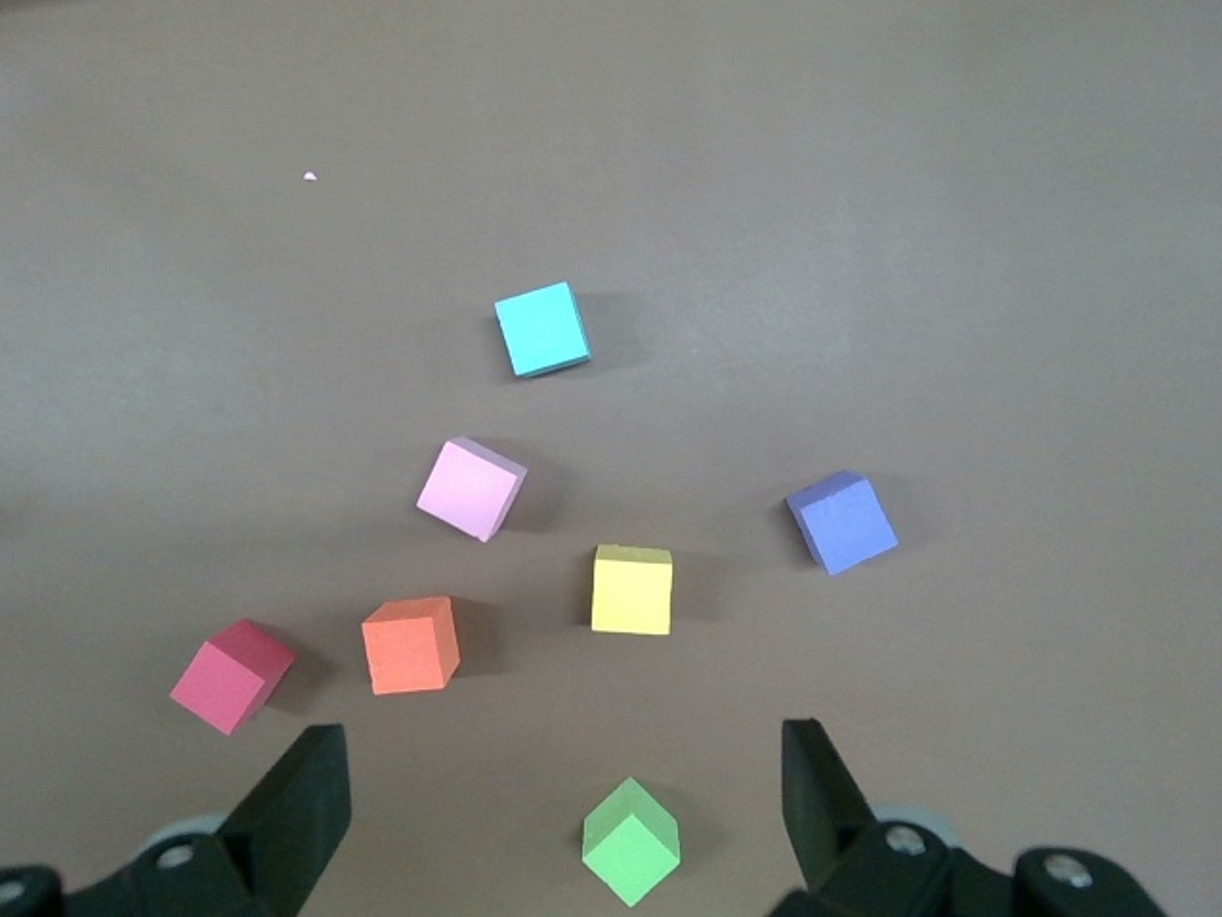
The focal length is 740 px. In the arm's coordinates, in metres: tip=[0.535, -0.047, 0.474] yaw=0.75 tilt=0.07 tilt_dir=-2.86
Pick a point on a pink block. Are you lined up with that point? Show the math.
Pink block: pixel (472, 486)
Going straight down, the gripper lands at: (631, 483)
Offset right in the image ≈ -0.123 m
Offset up in the image ≈ 0.006 m
Image right, in the arm's axes = (cos(yaw), sin(yaw)) = (cos(0.75), sin(0.75)) = (0.732, 0.682)
Image up, in the arm's axes = (-sin(yaw), cos(yaw)) = (-0.682, 0.732)
Move = offset right · image right + offset up · image up = -0.123 · (0.732, 0.682) + 0.006 · (-0.682, 0.732) = (-0.094, -0.079) m
Target = tip + move = (0.535, -0.047) + (-0.094, -0.079) = (0.441, -0.126) m
Distance to move = √((-0.094)² + (-0.079)²) = 0.123 m
Lined up (within 0.02 m)? 0.123 ≥ 0.02, so no
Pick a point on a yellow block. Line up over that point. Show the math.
Yellow block: pixel (631, 574)
Going straight down, the gripper lands at: (631, 483)
Offset right in the image ≈ 0.001 m
Offset up in the image ≈ -0.065 m
Image right, in the arm's axes = (cos(yaw), sin(yaw)) = (cos(0.75), sin(0.75)) = (0.732, 0.682)
Image up, in the arm's axes = (-sin(yaw), cos(yaw)) = (-0.682, 0.732)
Move = offset right · image right + offset up · image up = 0.001 · (0.732, 0.682) + (-0.065) · (-0.682, 0.732) = (0.045, -0.047) m
Target = tip + move = (0.535, -0.047) + (0.045, -0.047) = (0.580, -0.094) m
Distance to move = √(0.045² + (-0.047)²) = 0.065 m
Already lined up (within 0.02 m)? 0.065 ≥ 0.02, so no
